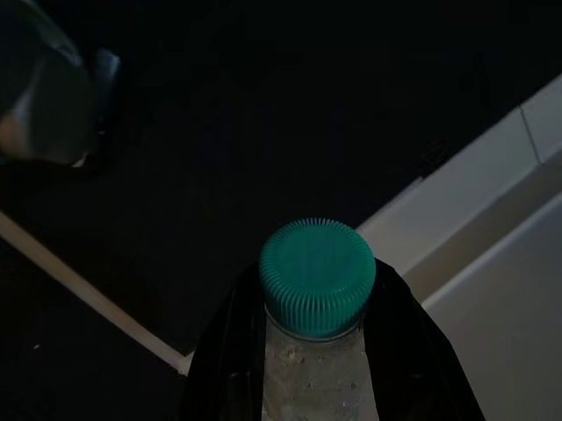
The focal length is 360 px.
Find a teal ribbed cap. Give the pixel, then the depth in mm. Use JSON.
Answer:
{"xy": [316, 276], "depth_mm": 83}

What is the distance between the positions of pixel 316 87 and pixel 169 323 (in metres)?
0.456

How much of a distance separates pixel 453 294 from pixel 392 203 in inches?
7.42

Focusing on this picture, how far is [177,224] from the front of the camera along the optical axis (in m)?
0.556

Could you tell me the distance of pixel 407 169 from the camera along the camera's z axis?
0.610 metres

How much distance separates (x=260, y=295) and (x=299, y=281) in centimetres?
1.2

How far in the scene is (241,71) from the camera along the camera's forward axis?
51.4 centimetres

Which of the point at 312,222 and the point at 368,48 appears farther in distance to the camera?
the point at 368,48

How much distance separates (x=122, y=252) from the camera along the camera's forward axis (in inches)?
21.78

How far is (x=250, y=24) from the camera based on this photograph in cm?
49.9

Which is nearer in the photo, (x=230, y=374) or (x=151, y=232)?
(x=230, y=374)

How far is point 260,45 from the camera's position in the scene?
50.9 cm

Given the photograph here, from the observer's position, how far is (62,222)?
0.526m

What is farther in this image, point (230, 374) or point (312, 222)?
point (312, 222)

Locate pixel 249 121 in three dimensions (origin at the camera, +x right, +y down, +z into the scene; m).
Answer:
(-0.047, -0.128, 0.535)

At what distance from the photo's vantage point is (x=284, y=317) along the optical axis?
0.274 ft

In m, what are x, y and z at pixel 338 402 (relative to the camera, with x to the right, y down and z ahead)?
(0.019, 0.063, 0.113)

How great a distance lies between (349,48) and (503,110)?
30.9 cm
